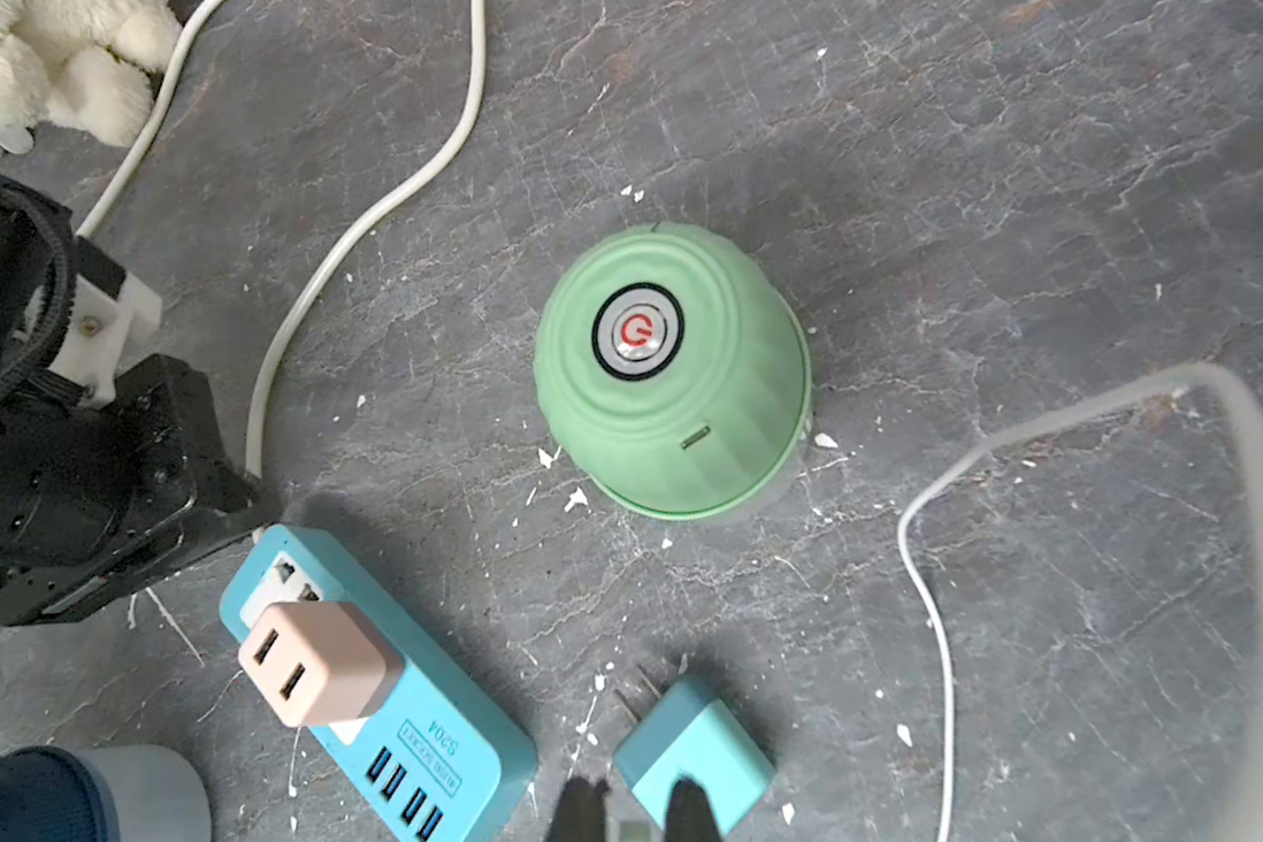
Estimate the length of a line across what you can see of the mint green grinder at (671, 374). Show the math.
True size ≈ 7.9 cm
Edge pixels: (571, 456), (776, 290)
Size in pixels = √((776 − 571)² + (456 − 290)²) = 264 px
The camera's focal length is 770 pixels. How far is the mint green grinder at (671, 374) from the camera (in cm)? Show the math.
Depth = focal length × true size ÷ size in pixels = 770 × 7.9 ÷ 264 = 23.0 cm
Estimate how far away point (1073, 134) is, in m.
0.32
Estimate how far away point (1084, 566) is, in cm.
27.9
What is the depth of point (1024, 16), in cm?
34.6
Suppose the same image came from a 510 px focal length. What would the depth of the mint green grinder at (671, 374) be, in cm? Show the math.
Depth = focal length × true size ÷ size in pixels = 510 × 7.9 ÷ 264 = 15.3 cm
